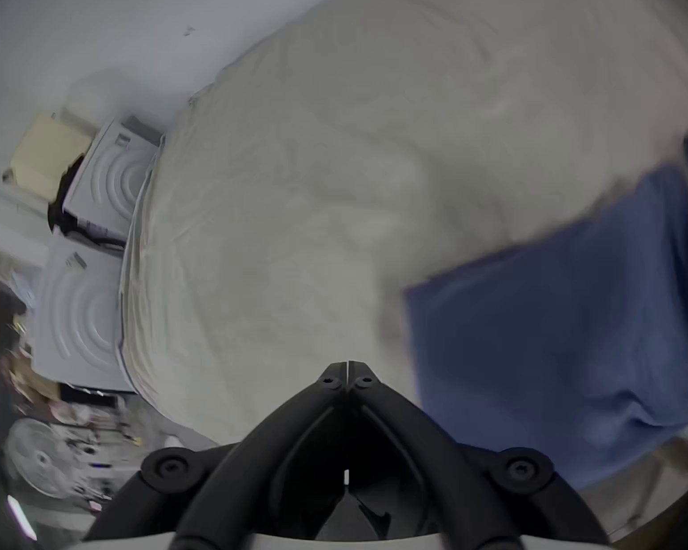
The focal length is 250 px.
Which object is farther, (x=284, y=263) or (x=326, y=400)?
(x=284, y=263)

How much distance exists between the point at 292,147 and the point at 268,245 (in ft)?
0.35

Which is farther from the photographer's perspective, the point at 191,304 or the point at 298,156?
the point at 191,304

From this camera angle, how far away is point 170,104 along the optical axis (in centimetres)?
90.2

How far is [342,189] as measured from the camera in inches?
7.58

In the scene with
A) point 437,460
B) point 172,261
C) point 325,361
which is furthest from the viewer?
point 172,261

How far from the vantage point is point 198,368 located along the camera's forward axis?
0.28m

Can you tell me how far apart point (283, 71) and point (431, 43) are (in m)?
0.24

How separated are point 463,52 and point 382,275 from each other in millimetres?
211

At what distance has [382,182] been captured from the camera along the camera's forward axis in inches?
6.83

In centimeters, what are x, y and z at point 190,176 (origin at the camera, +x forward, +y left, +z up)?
(40.4, 29.8, 18.4)

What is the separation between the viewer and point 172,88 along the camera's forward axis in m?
0.81

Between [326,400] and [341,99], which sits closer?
[326,400]

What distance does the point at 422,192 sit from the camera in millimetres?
156

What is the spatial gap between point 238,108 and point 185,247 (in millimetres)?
257

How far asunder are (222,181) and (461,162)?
0.31 meters

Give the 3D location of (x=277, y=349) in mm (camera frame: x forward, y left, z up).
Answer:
(210, 57, -65)

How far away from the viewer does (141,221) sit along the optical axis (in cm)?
61.2

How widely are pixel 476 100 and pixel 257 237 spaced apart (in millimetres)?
232

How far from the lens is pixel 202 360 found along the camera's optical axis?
0.899ft

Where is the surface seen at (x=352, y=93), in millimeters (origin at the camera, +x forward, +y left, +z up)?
(206, -8, 179)

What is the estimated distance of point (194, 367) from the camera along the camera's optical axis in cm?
28.1

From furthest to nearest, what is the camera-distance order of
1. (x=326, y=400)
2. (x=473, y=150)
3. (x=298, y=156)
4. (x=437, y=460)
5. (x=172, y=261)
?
1. (x=172, y=261)
2. (x=298, y=156)
3. (x=473, y=150)
4. (x=326, y=400)
5. (x=437, y=460)
